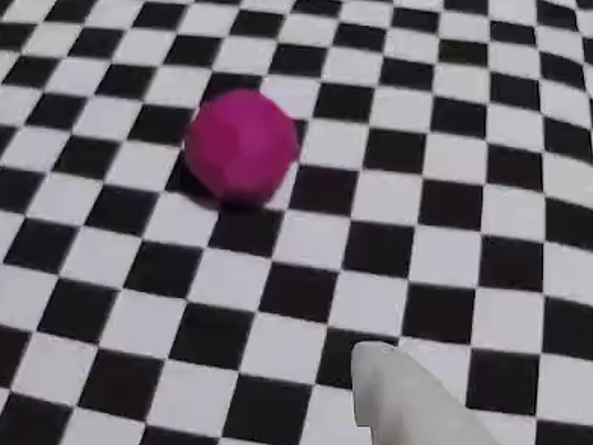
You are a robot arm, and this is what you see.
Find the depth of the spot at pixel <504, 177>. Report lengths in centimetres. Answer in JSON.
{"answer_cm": 26.1}
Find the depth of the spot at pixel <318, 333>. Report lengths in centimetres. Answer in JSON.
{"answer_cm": 22.5}
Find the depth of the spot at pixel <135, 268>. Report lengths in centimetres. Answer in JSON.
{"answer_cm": 24.0}
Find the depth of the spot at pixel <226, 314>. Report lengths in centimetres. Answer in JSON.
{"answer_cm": 22.9}
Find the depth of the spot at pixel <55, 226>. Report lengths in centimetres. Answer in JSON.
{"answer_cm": 25.1}
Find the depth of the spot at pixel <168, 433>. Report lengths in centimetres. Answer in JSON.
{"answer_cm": 20.4}
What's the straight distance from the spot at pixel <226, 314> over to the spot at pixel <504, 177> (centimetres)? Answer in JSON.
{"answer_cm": 10.0}
